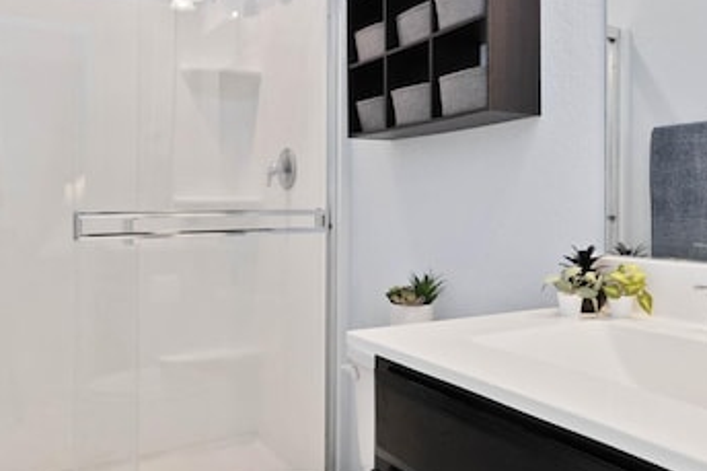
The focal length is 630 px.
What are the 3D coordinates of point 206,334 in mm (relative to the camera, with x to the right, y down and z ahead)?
(-482, 323, 2068)

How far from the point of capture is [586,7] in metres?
1.28

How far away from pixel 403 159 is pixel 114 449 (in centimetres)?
123

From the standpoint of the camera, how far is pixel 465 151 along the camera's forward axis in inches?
63.0

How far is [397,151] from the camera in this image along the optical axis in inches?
73.1

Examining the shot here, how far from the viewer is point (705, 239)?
1108 mm

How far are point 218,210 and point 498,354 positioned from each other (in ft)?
4.30

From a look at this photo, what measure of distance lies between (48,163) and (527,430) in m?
1.62

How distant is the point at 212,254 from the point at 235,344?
1.06 feet

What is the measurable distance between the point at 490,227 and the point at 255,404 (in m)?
1.09

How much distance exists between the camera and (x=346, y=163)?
213 centimetres

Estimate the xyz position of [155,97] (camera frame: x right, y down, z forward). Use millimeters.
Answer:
(-612, -426, 1941)

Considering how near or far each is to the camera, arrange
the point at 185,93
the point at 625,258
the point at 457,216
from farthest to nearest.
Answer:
the point at 185,93
the point at 457,216
the point at 625,258

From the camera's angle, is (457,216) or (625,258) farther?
(457,216)

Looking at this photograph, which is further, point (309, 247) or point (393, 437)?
point (309, 247)

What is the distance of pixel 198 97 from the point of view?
2008mm

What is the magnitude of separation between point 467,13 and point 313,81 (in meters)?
0.90

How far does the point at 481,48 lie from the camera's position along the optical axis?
4.57 feet

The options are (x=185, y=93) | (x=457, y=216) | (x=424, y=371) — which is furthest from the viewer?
(x=185, y=93)

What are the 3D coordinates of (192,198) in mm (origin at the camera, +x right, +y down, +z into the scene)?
(-505, -117, 1972)

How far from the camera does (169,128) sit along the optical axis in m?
1.95

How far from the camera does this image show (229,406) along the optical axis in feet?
6.92

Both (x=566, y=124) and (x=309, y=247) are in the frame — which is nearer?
(x=566, y=124)
